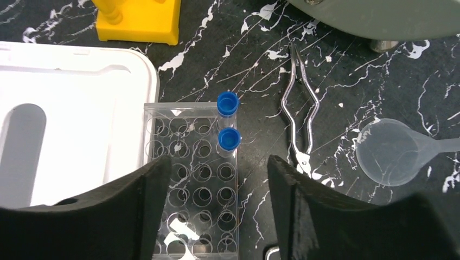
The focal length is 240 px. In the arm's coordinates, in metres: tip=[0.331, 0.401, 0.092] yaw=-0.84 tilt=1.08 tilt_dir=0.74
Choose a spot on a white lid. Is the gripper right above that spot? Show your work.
White lid: at (90, 85)
Spot straight below the gripper: (222, 166)
Error right in the picture ≈ -0.120 m
Error up in the picture ≈ 0.075 m
Picture right, in the arm's axes = (cos(yaw), sin(yaw)) = (cos(-0.84), sin(-0.84)) = (0.667, -0.745)
Picture up, in the arm's axes = (-sin(yaw), cos(yaw)) = (0.745, 0.667)
Move = error right * picture right + error up * picture up = -0.120 * (0.667, -0.745) + 0.075 * (0.745, 0.667) = (-0.024, 0.139) m
Target = tip + move = (0.331, 0.401) + (-0.024, 0.139) = (0.307, 0.540) m
Distance to move = sqrt((-0.024)^2 + 0.139^2) = 0.141 m
Lined up (within 0.02 m)? 0.141 >= 0.02, so no
